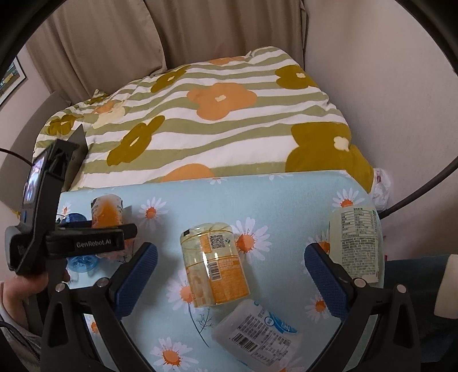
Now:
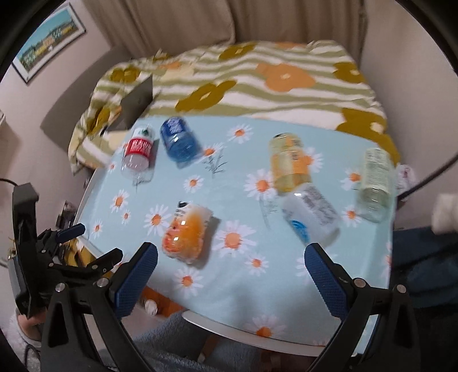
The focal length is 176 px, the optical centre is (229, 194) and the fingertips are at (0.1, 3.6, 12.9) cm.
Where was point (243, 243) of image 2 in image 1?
[184, 360]
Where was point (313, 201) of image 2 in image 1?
[252, 339]
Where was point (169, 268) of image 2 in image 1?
out of view
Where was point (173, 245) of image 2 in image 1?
out of view
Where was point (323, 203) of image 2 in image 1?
[268, 338]
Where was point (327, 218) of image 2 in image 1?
[277, 356]
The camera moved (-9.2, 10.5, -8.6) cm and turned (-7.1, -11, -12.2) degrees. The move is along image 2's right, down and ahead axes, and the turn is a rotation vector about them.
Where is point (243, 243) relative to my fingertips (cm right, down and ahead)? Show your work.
Same point in image 1: (184, 360)
Lens distortion: too large to triangulate
Depth: about 26.8 cm
Right of the camera: about 2.2 cm
Down from the camera: about 7.6 cm
From the fingertips = (right, down, depth) - fingertips = (2.2, 7.6, 26.8) - (0.1, 3.6, 12.9) = (2.1, 4.0, 13.9) cm
Between the fingers? no
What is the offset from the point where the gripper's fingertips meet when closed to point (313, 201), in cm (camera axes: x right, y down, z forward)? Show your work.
Same point in image 1: (252, 339)
Lens distortion: too large to triangulate
Depth: about 20.9 cm
Right of the camera: about 10.8 cm
Down from the camera: about 0.8 cm
From the fingertips = (right, down, depth) - fingertips = (10.8, 0.8, 20.9) - (0.1, 3.6, 12.9) = (10.7, -2.8, 8.0) cm
Between the fingers? no
